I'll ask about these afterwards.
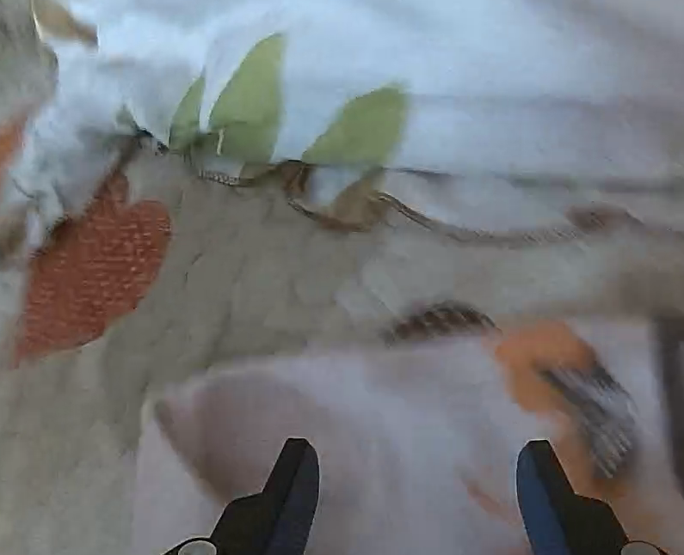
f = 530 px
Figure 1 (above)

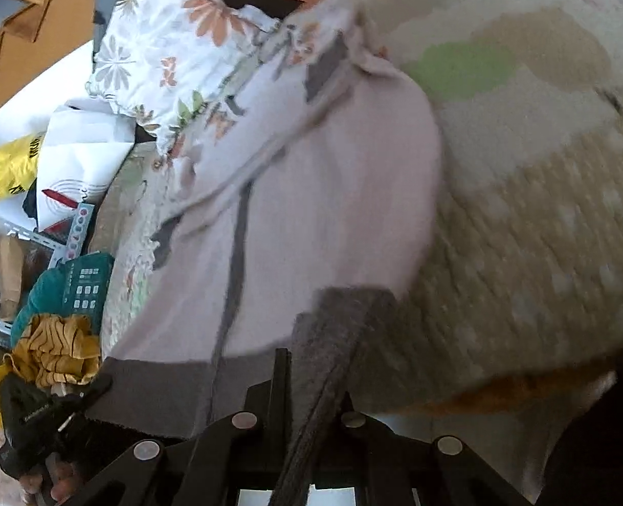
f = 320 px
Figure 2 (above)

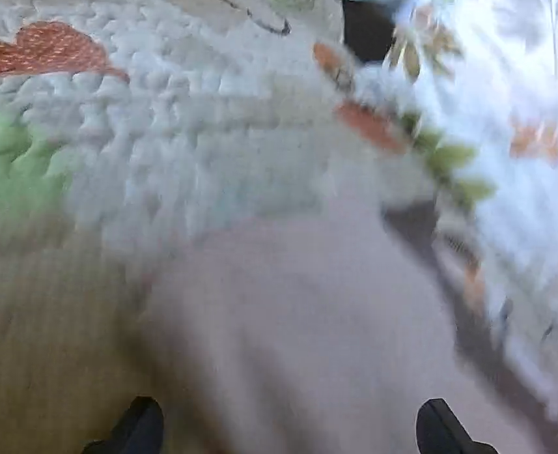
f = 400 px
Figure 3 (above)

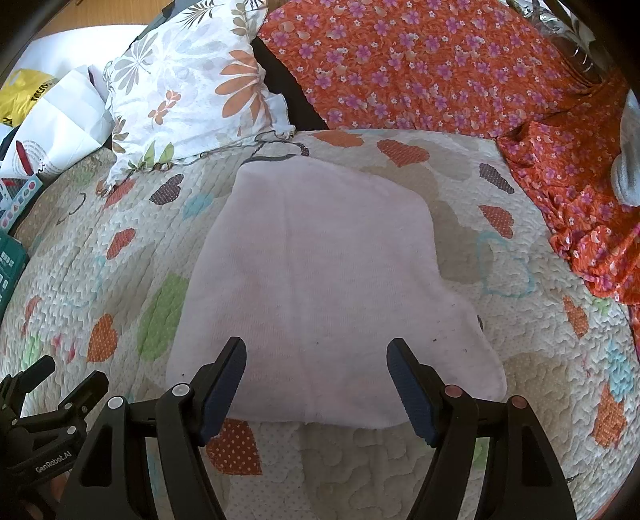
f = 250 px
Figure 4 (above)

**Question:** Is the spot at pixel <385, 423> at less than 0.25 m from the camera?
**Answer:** yes

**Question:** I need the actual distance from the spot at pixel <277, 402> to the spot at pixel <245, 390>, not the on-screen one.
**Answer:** 0.020 m

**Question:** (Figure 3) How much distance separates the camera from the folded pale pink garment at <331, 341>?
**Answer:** 0.159 m

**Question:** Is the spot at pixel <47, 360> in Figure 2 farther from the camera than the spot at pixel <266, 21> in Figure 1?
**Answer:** yes

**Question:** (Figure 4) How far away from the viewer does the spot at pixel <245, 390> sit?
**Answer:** 0.125 m

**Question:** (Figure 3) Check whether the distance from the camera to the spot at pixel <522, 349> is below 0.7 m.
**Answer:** yes

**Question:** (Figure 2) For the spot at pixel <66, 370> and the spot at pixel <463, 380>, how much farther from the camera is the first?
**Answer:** 0.391 m

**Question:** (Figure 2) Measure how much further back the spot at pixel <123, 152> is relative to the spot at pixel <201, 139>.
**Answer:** 0.300 m

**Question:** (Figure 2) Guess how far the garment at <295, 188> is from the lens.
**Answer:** 0.270 m

